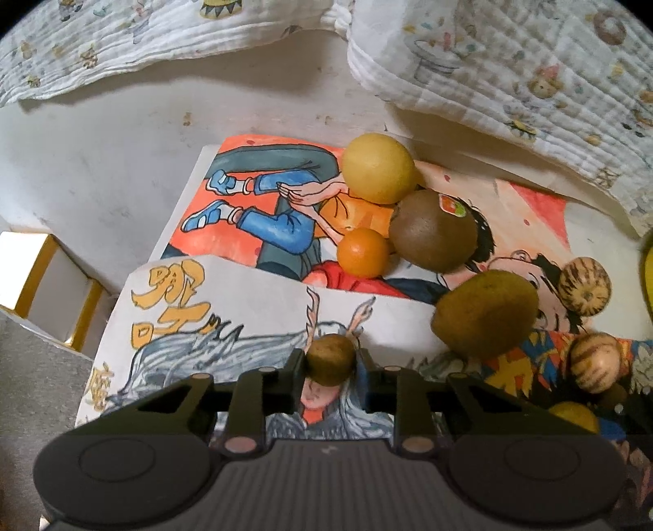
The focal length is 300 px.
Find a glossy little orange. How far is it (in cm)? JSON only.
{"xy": [363, 251], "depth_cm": 19.2}
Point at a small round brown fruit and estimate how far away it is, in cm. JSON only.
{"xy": [332, 353], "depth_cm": 14.4}
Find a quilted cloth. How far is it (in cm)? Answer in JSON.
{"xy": [416, 50], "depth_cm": 13.0}
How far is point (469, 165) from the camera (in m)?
0.259
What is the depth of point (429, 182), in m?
0.267
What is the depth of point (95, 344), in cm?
69.3
